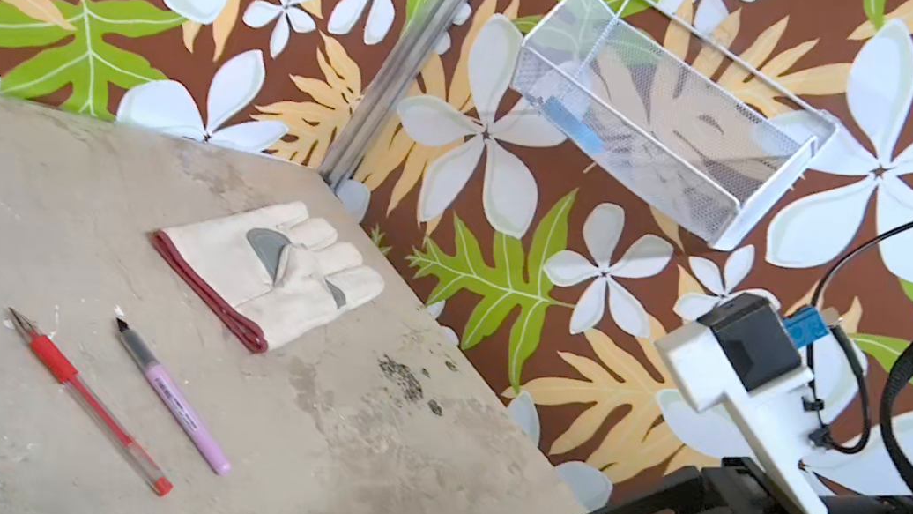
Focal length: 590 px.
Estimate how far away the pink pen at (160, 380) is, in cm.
38.1
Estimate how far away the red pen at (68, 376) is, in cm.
33.6
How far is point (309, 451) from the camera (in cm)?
43.5
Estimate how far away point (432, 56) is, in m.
0.81
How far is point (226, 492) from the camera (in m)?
0.36
